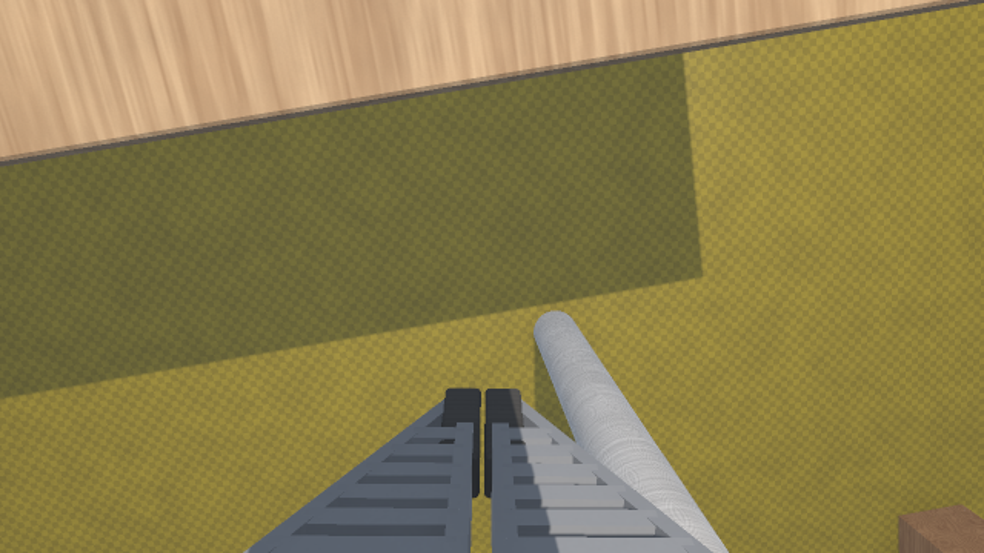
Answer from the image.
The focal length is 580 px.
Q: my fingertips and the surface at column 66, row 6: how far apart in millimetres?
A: 309 millimetres
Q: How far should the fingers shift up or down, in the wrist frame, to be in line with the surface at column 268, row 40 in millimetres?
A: 72 millimetres up
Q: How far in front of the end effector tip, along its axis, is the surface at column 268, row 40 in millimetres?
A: 218 millimetres
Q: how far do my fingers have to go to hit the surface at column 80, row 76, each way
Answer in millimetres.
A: 201 millimetres left / 56 millimetres up / 212 millimetres forward
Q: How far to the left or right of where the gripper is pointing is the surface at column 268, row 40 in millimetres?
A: 108 millimetres left
